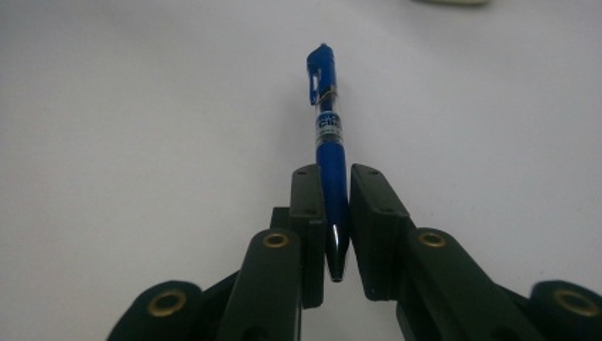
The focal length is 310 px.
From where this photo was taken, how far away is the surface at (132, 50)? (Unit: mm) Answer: 228
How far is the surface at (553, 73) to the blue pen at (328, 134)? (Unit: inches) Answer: 8.5
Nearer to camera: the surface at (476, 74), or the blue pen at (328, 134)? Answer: blue pen at (328, 134)
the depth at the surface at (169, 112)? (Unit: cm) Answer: 19.7
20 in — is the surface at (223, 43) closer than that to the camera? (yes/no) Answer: Yes.
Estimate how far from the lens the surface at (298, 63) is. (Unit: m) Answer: 0.226
